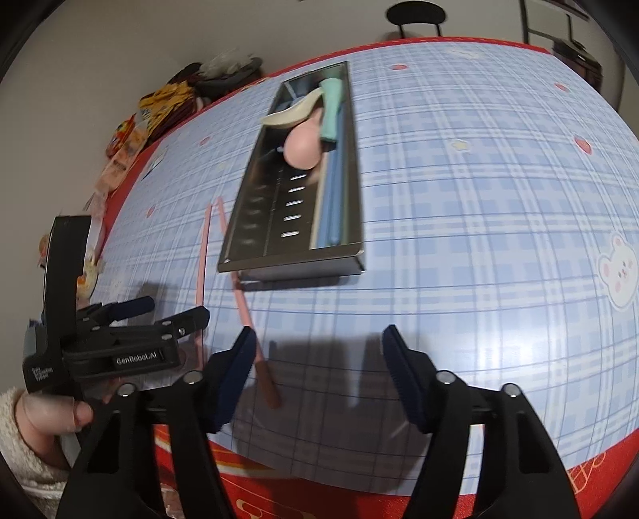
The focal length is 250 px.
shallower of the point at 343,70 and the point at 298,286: the point at 298,286
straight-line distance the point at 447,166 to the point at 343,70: 185 mm
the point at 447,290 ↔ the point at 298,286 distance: 99 mm
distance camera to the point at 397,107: 215 mm
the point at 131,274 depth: 291 mm
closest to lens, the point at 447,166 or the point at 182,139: the point at 447,166
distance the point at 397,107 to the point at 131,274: 414 mm
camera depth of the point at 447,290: 131 mm
